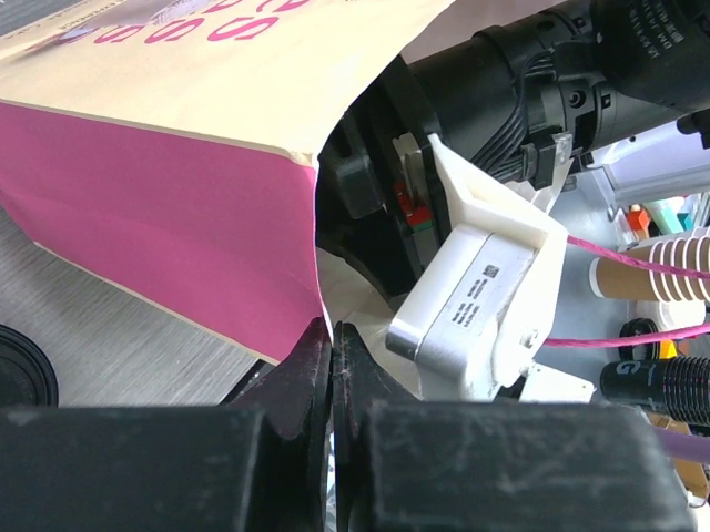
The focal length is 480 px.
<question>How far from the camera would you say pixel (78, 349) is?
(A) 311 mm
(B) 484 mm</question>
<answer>A</answer>
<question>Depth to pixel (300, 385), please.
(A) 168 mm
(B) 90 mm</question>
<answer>B</answer>
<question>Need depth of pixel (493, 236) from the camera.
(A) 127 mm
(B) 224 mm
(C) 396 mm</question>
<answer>A</answer>
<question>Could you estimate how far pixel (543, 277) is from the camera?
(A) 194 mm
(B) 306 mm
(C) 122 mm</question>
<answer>C</answer>
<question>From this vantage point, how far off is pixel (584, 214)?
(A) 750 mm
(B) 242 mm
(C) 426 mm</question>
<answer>A</answer>
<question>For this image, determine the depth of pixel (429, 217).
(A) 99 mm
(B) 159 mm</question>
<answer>B</answer>
